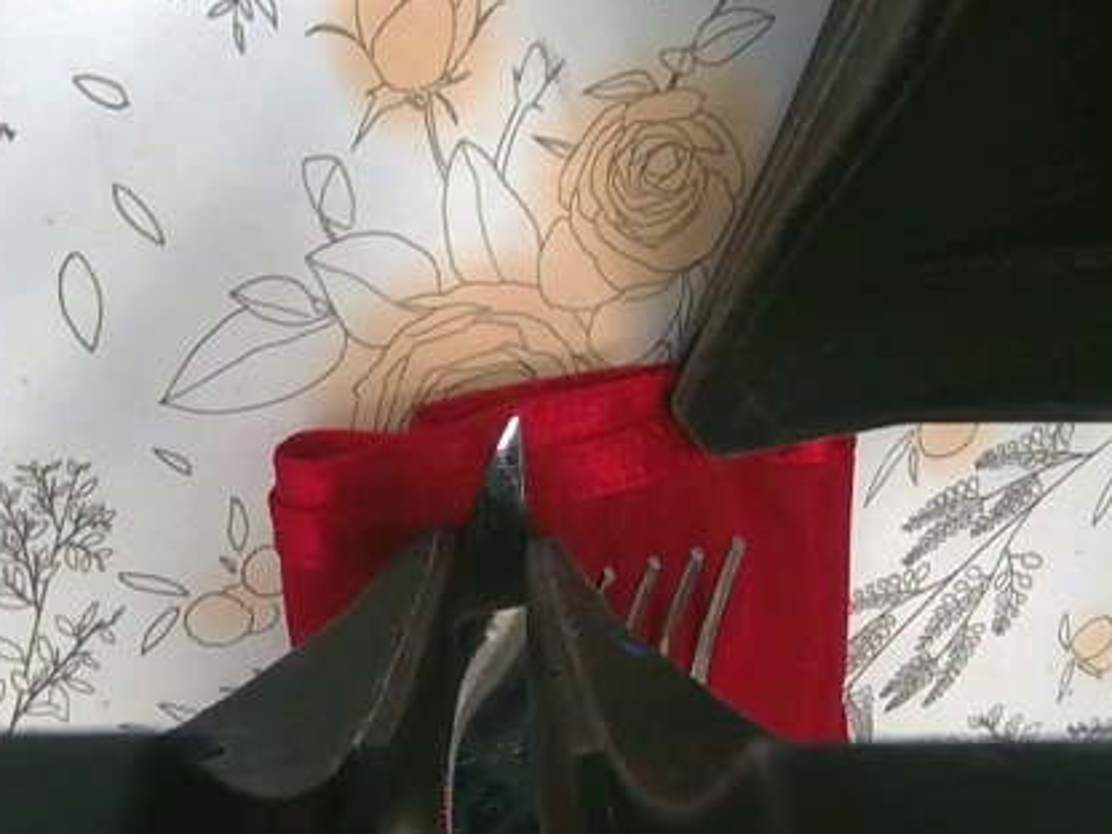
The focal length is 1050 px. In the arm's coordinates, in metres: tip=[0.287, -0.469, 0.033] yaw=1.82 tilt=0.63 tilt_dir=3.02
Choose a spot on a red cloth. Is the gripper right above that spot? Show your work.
Red cloth: pixel (621, 487)
Where the gripper would land: (488, 558)
Offset right in the picture ≈ 0.019 m
Offset up in the picture ≈ 0.010 m
Picture right, in the arm's axes = (cos(yaw), sin(yaw)) = (cos(1.82), sin(1.82)) = (-0.247, 0.969)
Picture up, in the arm's axes = (-sin(yaw), cos(yaw)) = (-0.969, -0.247)
Move = offset right × picture right + offset up × picture up = 0.019 × (-0.247, 0.969) + 0.010 × (-0.969, -0.247) = (-0.014, 0.016) m
New position = tip + move = (0.287, -0.469) + (-0.014, 0.016) = (0.273, -0.453) m
Distance to move = √((-0.014)² + 0.016²) = 0.021 m
Lined up (within 0.02 m)? 0.021 ≥ 0.02, so no
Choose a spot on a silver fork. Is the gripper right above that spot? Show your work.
Silver fork: pixel (736, 554)
Where the gripper would land: (488, 558)
Offset right in the picture ≈ 0.038 m
Offset up in the picture ≈ -0.002 m
Picture right, in the arm's axes = (cos(yaw), sin(yaw)) = (cos(1.82), sin(1.82)) = (-0.247, 0.969)
Picture up, in the arm's axes = (-sin(yaw), cos(yaw)) = (-0.969, -0.247)
Move = offset right × picture right + offset up × picture up = 0.038 × (-0.247, 0.969) + (-0.002) × (-0.969, -0.247) = (-0.007, 0.037) m
New position = tip + move = (0.287, -0.469) + (-0.007, 0.037) = (0.280, -0.432) m
Distance to move = √((-0.007)² + 0.037²) = 0.038 m
Lined up (within 0.02 m)? 0.038 ≥ 0.02, so no
